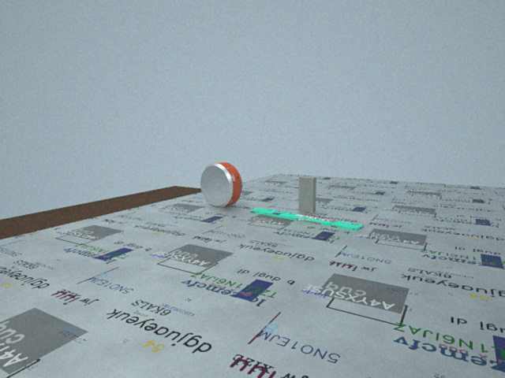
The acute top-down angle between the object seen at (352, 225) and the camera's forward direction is 51°.
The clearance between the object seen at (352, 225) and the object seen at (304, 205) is 34 millimeters.
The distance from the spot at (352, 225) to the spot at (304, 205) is 123 millimeters.
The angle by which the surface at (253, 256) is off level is 0°.
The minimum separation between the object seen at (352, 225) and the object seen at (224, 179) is 41 millimeters.
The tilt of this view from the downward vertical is 81°.
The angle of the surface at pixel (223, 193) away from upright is 0°.
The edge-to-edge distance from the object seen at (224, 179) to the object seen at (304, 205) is 106 millimeters.
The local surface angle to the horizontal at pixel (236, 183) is 83°.
